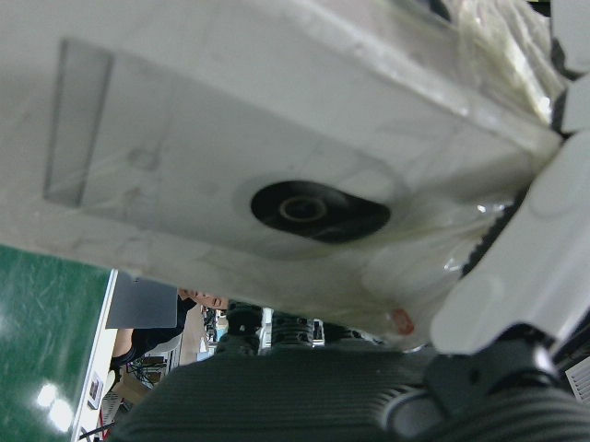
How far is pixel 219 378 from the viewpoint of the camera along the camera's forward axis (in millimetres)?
95

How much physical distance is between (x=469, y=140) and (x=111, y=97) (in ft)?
0.224

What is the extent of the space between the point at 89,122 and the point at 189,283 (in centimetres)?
5.5

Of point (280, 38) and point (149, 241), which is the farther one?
point (149, 241)

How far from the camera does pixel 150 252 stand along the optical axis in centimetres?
11.0

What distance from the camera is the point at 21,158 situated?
0.086 meters

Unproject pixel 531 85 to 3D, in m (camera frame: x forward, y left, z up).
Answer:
(0.102, -0.056, 0.033)

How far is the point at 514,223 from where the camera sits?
0.083m

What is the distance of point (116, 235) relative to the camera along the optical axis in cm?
10.5

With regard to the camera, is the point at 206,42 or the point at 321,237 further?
the point at 321,237

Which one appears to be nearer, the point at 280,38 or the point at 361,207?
the point at 280,38

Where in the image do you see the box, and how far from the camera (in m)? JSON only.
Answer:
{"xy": [277, 137], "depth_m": 0.083}

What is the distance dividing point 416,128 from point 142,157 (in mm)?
55

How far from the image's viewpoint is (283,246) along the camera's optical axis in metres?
0.111

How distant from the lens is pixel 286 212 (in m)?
0.098

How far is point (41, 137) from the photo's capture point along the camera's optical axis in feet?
0.271

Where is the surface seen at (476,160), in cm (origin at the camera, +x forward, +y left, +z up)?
(8.9, -3.7, 1.3)

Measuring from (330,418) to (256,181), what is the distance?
0.050 m
